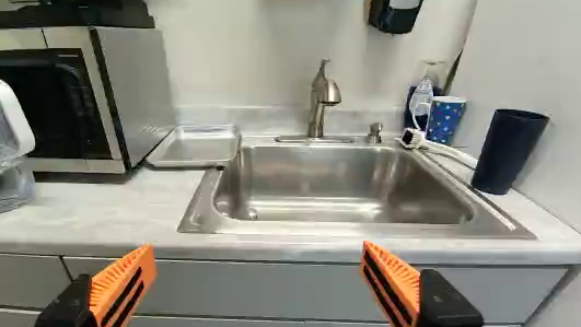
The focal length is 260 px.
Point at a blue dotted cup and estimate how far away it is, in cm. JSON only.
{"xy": [448, 108], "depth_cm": 73.9}
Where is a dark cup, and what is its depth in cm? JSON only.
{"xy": [515, 130], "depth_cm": 49.6}
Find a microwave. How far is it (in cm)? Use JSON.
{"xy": [90, 86], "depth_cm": 51.3}
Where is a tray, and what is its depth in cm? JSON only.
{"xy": [199, 146], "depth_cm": 82.7}
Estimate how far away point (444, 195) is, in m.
0.613
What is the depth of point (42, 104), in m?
0.533
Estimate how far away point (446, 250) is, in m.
0.434
